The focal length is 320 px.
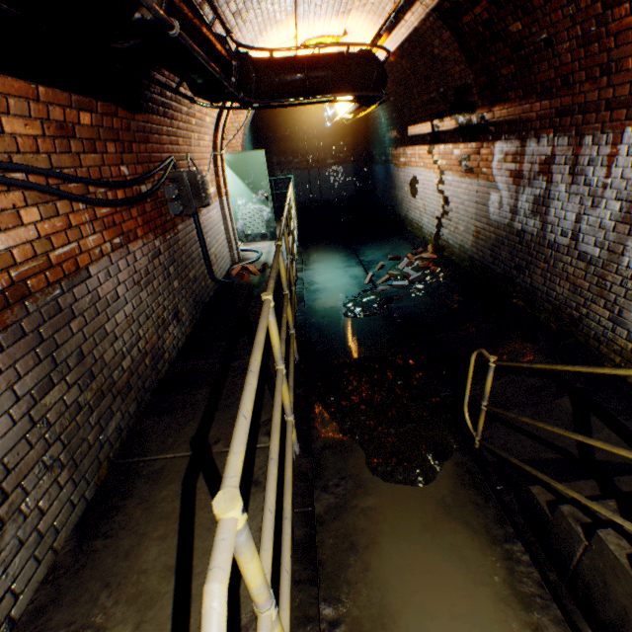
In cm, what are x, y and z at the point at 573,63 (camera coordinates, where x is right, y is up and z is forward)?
(245, 241, 302)

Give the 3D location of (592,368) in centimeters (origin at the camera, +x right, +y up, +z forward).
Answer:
(151, -29, 173)

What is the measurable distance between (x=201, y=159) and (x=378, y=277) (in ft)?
14.6

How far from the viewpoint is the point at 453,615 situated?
221 cm

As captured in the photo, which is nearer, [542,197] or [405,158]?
[542,197]

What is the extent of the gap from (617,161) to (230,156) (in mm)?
7018

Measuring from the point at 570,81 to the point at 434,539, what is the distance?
448cm

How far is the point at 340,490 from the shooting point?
3.10 m

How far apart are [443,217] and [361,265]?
271 cm

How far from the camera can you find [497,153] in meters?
4.56

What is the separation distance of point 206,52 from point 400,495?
13.3 feet

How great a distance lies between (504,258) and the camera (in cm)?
475

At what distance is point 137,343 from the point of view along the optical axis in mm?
2939

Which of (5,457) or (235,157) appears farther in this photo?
(235,157)

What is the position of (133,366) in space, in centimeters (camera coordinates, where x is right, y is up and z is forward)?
(-164, -46, 284)

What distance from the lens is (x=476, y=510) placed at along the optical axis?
9.23ft

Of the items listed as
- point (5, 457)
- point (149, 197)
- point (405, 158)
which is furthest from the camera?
point (405, 158)

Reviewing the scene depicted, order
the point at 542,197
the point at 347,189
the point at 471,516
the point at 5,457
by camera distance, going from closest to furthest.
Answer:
the point at 5,457 < the point at 471,516 < the point at 542,197 < the point at 347,189

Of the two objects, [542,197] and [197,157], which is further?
[197,157]

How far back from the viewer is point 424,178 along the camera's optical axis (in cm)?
742

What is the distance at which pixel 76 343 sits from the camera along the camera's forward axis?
2.19 m

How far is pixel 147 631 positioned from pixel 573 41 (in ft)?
17.5

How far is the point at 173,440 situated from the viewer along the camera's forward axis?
2574 mm
